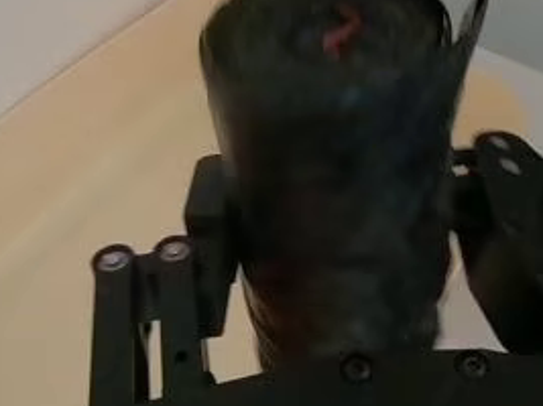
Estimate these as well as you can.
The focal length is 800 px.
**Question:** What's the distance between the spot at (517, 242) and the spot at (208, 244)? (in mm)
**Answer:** Somewhere around 66 mm.

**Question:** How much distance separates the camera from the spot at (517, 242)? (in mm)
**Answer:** Roughly 172 mm.

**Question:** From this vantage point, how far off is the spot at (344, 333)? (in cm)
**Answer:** It's about 17 cm away.

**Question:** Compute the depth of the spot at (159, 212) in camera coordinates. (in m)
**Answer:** It's roughly 0.55 m from the lens.

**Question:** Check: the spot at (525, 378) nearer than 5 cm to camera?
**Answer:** nope

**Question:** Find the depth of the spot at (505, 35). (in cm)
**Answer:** About 99 cm.

